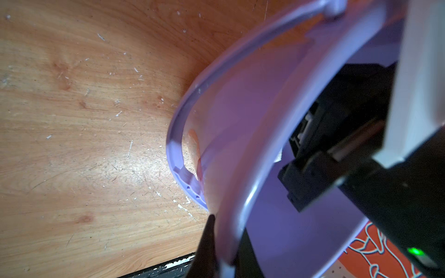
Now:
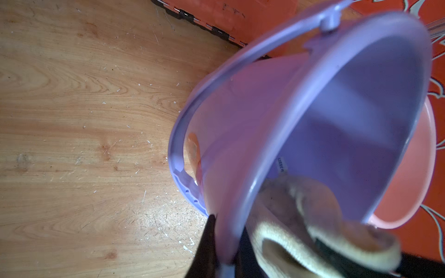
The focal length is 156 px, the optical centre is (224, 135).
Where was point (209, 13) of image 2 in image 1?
out of view
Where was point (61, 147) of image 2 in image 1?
out of view
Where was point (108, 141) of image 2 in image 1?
[64, 57]
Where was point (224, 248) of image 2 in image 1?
on the gripper
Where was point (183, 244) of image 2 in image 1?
[178, 203]
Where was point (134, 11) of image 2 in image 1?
out of view
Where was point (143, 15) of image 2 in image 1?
out of view
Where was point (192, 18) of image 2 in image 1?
out of view
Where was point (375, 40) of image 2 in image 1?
moved
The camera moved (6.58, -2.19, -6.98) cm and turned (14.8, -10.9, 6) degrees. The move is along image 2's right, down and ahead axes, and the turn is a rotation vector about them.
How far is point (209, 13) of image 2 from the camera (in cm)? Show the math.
Match in image 1: out of view, so can't triangulate
Depth by eye ≈ 25.5 cm
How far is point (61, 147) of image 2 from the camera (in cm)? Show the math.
Match in image 1: out of view, so can't triangulate
Depth by eye ≈ 24.1 cm
